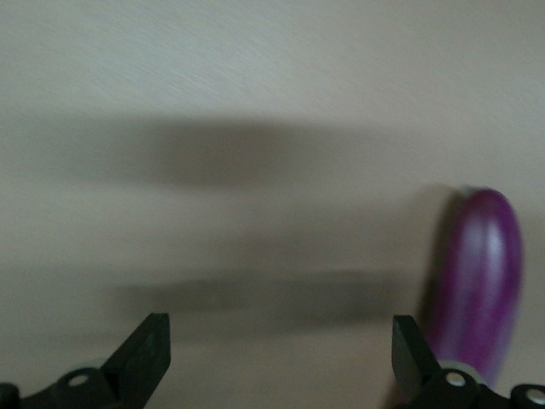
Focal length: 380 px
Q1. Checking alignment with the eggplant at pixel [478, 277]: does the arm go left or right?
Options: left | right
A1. right

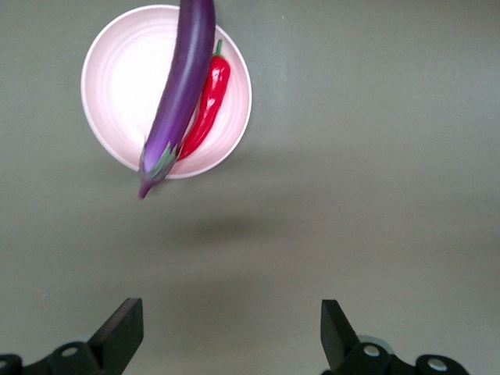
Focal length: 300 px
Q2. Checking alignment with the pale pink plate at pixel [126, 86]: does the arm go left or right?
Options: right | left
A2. left

